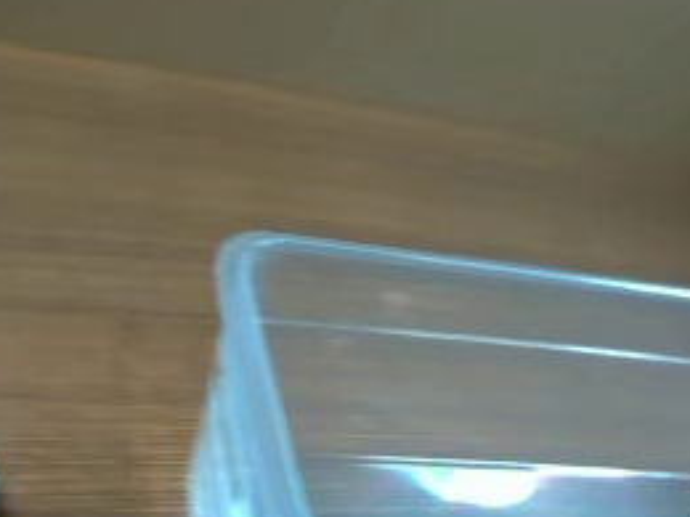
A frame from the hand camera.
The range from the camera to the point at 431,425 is 38.3 cm.
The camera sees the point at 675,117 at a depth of 77.8 cm.
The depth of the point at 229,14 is 59.4 cm.
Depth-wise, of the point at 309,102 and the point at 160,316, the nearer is the point at 160,316.
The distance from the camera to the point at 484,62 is 68.2 cm.
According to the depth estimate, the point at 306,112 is 62.3 cm from the camera.
